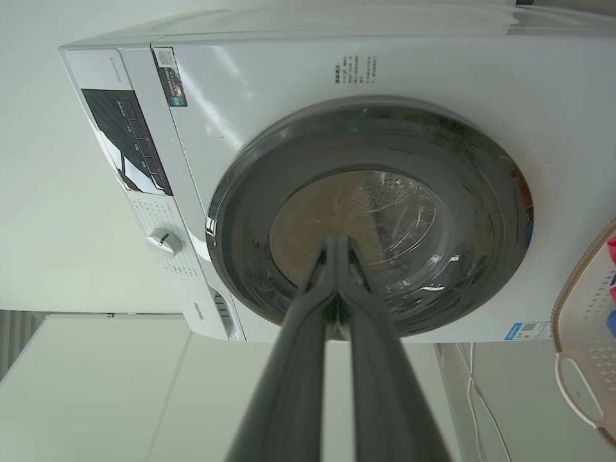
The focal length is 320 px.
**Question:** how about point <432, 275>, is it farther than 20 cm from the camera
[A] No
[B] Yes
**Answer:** B

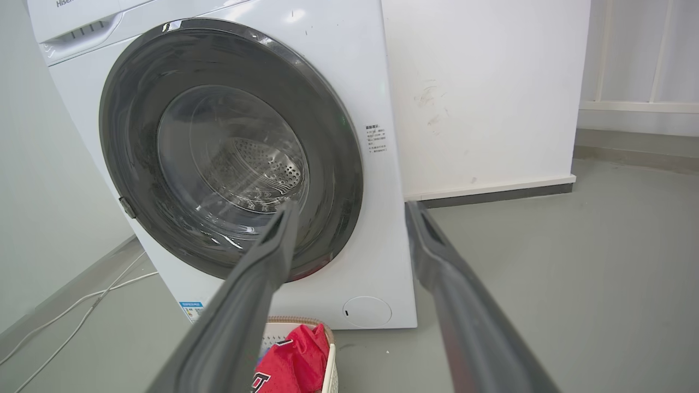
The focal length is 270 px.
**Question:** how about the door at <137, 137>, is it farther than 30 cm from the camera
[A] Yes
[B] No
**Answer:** A

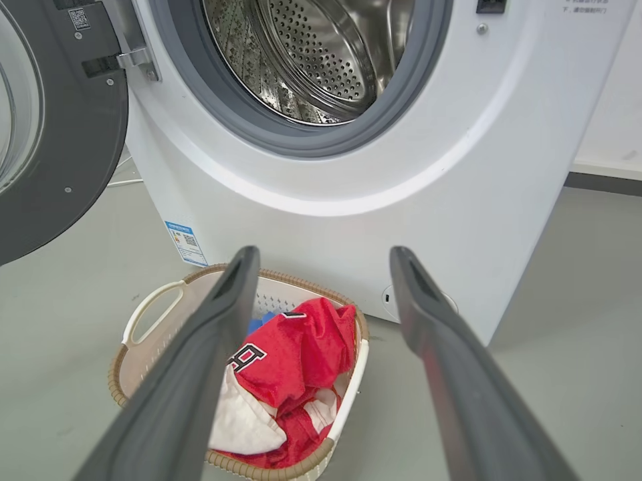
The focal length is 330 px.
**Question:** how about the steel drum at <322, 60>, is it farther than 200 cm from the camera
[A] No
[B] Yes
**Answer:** A

